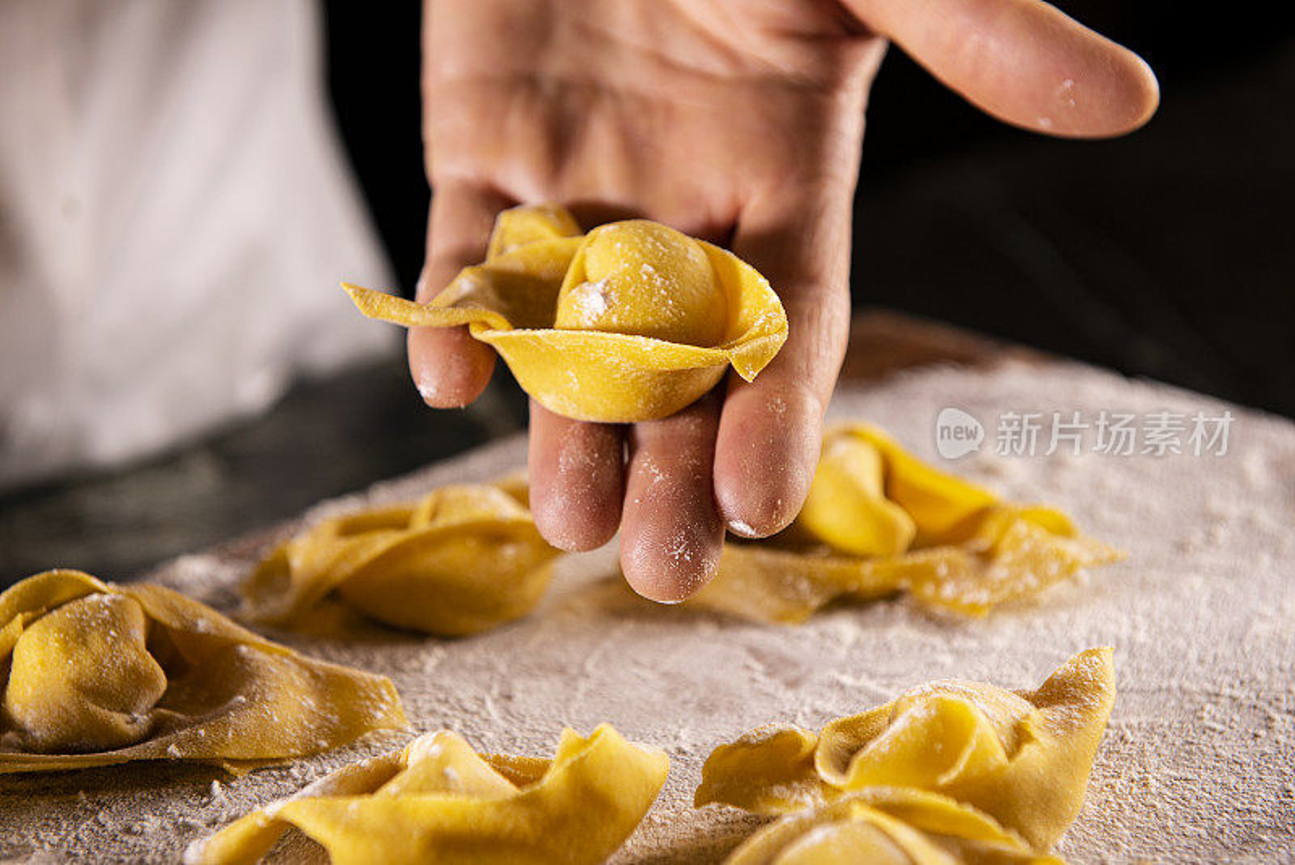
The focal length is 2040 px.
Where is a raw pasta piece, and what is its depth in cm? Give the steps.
Pixel: (604, 313)
Opposite edges: (345, 287), (785, 332)
Span in the image = √((785 - 345)² + (332 - 287)²) = 442 px
True span ≈ 8.2 cm
Distance from the camera = focal length · true span / span in the image = 2040 · 8.2 / 442 = 37.8 cm
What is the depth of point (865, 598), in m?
0.43
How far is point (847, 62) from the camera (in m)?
0.45
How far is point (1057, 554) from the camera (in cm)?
42.6
